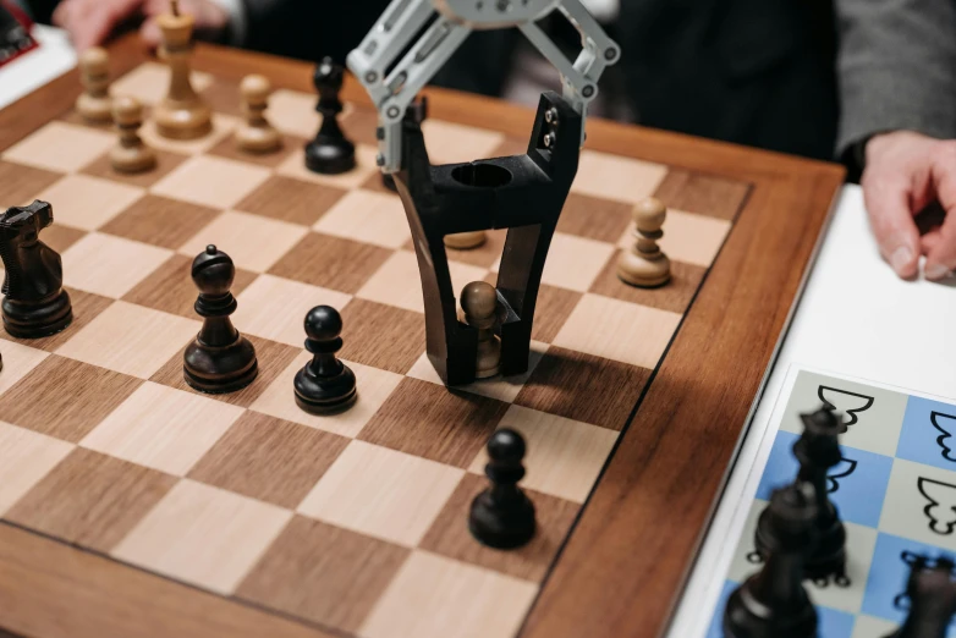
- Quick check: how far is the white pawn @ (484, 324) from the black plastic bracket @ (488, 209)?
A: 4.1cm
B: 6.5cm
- B
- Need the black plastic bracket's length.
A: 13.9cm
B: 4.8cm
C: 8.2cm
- A
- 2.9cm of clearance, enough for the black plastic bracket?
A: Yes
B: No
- B
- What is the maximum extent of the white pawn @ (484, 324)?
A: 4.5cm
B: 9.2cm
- A
